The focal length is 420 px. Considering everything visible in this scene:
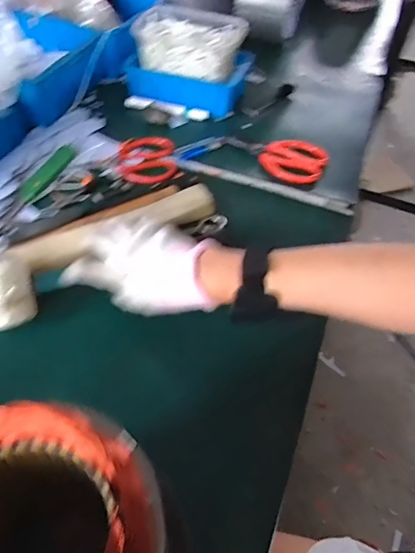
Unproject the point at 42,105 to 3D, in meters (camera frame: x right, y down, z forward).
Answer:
(-0.257, -0.266, 0.661)

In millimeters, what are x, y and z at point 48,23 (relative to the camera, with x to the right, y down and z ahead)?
(-282, -450, 753)

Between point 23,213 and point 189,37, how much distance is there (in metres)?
0.384

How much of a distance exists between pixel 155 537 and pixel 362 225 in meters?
1.479

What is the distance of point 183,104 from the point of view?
725 mm

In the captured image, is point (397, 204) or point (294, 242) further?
point (397, 204)

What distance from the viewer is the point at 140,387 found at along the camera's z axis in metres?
0.466

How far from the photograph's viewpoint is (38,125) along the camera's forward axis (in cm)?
66.8

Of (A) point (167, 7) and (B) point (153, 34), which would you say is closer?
(B) point (153, 34)

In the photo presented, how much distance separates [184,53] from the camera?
668mm

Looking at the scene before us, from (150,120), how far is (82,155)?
0.132 meters

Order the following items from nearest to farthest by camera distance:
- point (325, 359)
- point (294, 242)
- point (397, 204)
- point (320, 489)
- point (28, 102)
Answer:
point (294, 242) → point (28, 102) → point (320, 489) → point (325, 359) → point (397, 204)

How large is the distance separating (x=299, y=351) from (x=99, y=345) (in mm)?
220

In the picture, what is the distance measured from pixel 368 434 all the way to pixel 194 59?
40.40 inches

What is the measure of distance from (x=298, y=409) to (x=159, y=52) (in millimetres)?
592

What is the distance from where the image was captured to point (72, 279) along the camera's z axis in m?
0.425

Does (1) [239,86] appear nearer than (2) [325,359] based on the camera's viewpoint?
Yes

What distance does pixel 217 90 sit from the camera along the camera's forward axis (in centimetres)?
70.5

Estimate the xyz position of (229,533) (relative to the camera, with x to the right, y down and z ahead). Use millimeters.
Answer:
(22, 256, 422)

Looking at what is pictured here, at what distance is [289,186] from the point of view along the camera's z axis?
2.086ft

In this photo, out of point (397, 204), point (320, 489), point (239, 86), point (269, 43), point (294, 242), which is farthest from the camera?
point (397, 204)

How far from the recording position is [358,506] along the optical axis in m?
1.058

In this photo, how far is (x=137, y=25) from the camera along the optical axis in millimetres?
694
